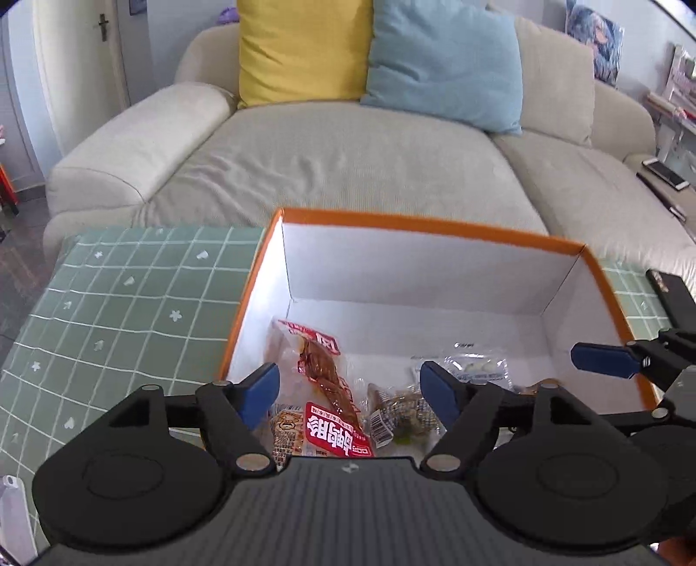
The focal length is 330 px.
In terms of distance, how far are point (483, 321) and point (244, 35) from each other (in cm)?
96.3

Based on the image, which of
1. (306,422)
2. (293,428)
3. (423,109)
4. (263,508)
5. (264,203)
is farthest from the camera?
(423,109)

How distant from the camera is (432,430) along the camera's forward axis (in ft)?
0.77

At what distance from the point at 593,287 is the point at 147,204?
26.19 inches

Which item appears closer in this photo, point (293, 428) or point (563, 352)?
point (293, 428)

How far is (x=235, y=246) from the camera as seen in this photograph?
400 mm

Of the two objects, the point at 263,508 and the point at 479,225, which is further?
the point at 479,225

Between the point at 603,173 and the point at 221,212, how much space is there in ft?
3.10

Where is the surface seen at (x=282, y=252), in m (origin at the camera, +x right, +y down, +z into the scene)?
(-0.060, -0.034, 0.285)

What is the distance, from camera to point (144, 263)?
1.222 ft

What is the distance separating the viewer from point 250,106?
2.625ft

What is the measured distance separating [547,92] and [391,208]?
77.8 cm

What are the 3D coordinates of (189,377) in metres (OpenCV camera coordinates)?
(-0.153, 0.082, 0.276)

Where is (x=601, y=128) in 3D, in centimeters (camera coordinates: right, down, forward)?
(95.9, -61.9, 83.9)

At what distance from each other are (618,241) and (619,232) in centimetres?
4.1

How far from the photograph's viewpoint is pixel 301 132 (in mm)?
633

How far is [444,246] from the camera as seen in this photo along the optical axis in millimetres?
277

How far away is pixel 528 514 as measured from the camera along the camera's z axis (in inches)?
1.59

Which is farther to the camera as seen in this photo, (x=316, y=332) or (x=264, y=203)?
(x=264, y=203)

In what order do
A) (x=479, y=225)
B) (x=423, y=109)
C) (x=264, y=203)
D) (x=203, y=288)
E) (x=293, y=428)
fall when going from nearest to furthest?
1. (x=293, y=428)
2. (x=479, y=225)
3. (x=203, y=288)
4. (x=264, y=203)
5. (x=423, y=109)

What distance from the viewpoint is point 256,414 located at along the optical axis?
0.366 feet

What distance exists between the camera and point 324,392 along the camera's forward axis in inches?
8.78

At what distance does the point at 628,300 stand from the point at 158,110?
3.510 feet
